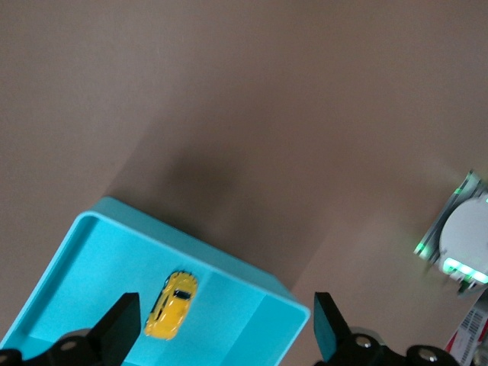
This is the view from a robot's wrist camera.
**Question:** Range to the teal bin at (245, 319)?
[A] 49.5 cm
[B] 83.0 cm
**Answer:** [A]

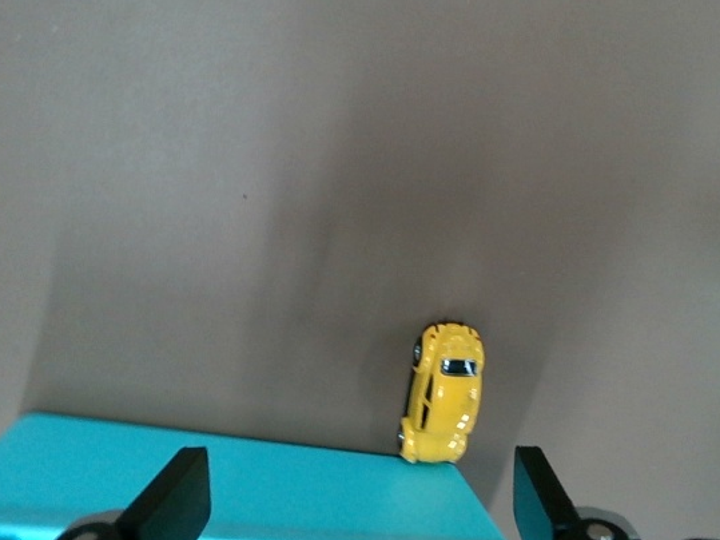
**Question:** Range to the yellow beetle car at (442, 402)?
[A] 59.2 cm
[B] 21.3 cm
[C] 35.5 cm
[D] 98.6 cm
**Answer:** [C]

